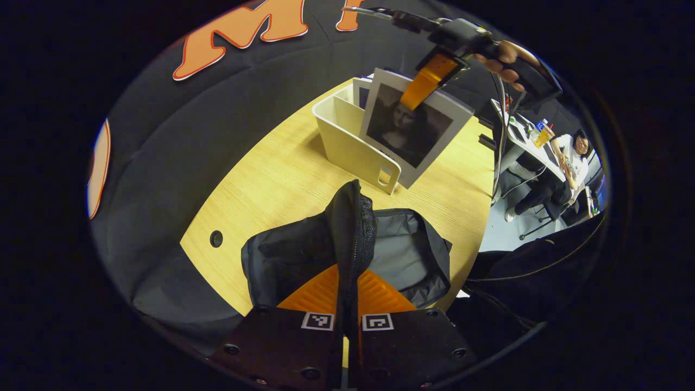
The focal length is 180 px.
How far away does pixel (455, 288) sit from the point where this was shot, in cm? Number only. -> 30.7
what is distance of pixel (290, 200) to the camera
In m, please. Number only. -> 0.429
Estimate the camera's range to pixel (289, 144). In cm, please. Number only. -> 51.1
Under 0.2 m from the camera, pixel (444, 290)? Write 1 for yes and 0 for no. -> 0
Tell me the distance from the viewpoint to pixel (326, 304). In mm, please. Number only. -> 79
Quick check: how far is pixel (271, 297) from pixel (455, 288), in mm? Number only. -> 410
